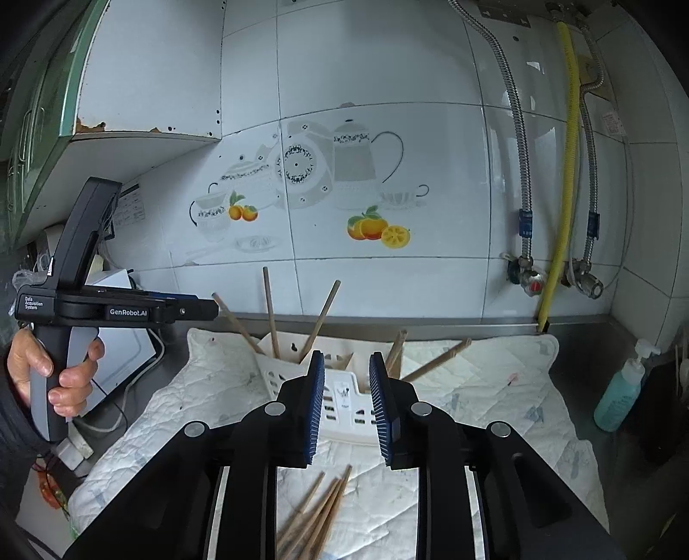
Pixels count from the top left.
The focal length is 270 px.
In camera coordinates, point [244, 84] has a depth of 34.9 cm.
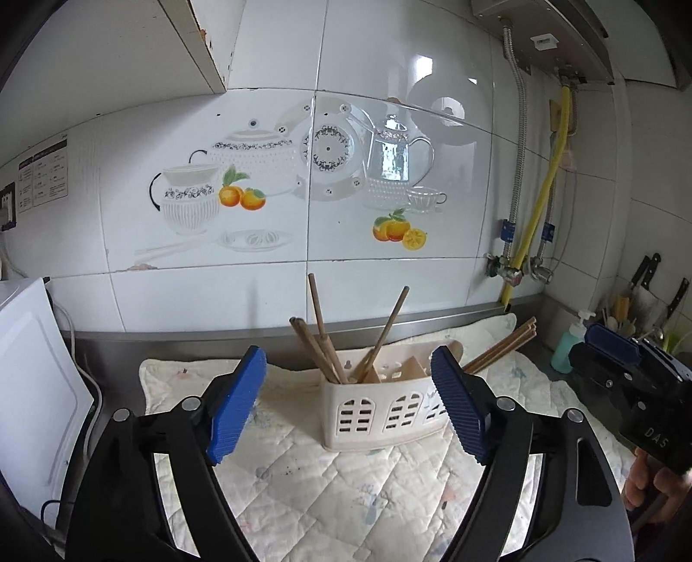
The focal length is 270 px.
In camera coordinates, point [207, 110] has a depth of 26.5 cm.
